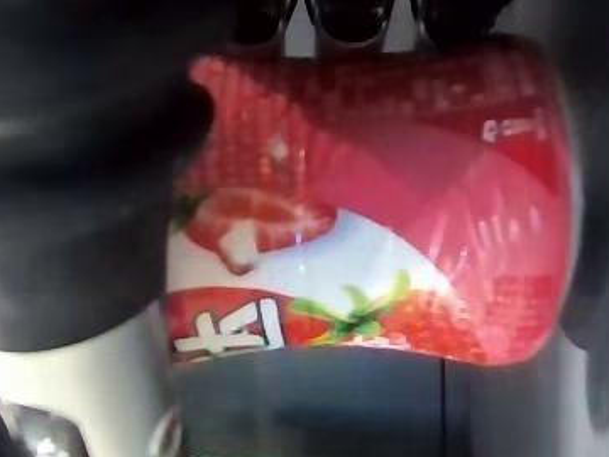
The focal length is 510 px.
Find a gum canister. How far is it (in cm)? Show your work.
Location: (381, 198)
Edges: (370, 346), (378, 57)
Size in pixels = √((378 − 370)² + (346 − 57)²) = 289 px
True size ≈ 5.2 cm
Distance = focal length × true size ÷ size in pixels = 510 × 5.2 ÷ 289 = 9.2 cm
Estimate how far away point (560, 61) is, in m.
0.098
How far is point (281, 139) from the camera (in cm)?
8.7
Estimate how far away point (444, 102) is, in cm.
8.6
